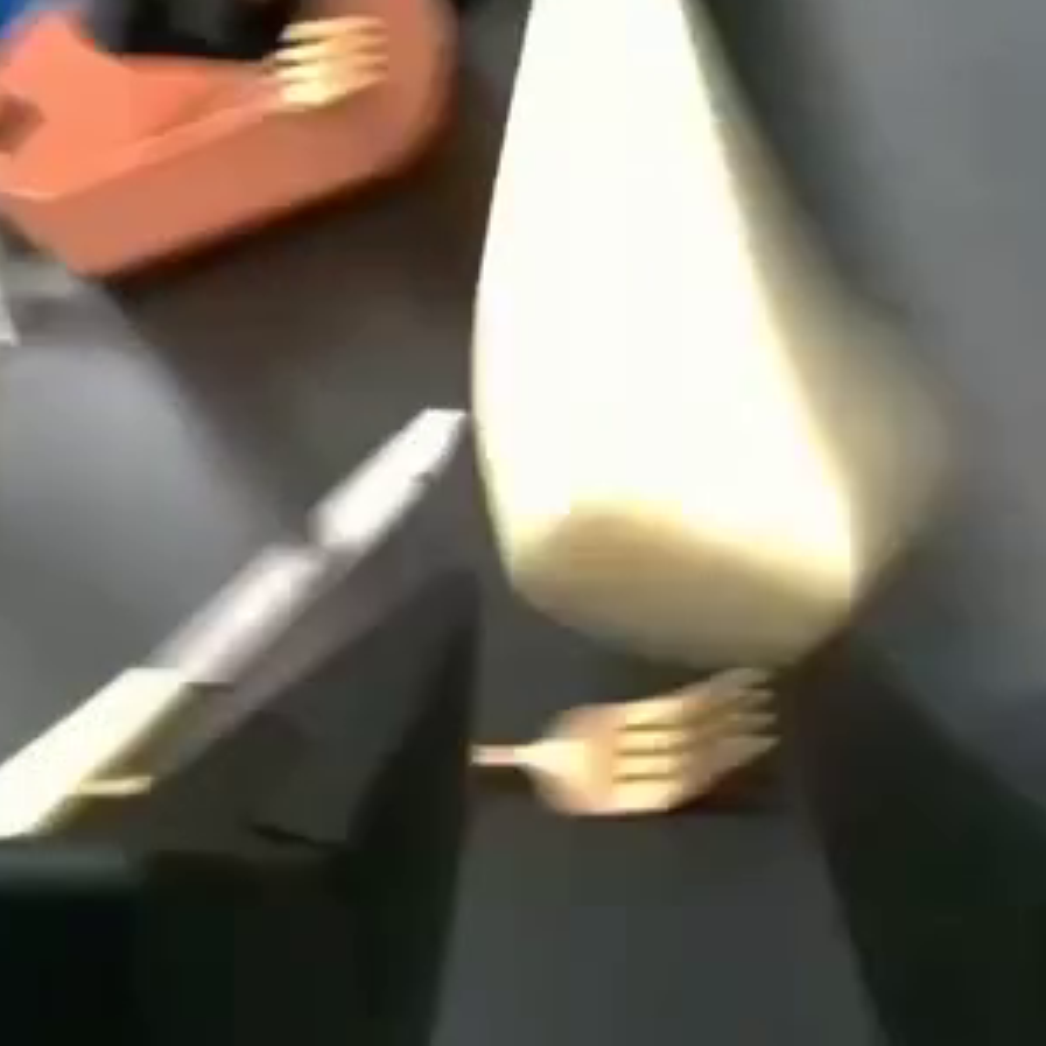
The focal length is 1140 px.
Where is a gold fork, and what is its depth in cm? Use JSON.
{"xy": [627, 760], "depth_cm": 23.5}
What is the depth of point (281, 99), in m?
0.407
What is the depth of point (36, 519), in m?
0.411
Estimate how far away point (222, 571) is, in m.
0.342
